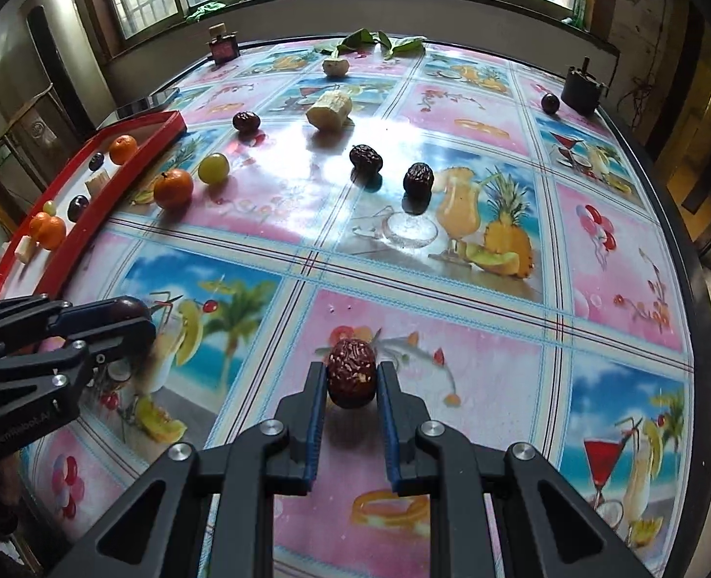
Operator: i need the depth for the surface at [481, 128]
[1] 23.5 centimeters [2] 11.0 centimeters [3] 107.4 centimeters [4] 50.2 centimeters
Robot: 1
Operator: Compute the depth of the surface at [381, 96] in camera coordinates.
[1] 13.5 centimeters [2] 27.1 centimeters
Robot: 2
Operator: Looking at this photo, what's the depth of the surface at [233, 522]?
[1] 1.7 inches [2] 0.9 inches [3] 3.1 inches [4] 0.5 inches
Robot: 1
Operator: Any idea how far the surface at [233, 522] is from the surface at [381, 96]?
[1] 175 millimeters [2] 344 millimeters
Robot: 2
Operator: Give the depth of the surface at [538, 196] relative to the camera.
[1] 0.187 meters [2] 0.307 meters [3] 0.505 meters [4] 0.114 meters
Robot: 1
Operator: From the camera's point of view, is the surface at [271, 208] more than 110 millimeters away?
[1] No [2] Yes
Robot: 2
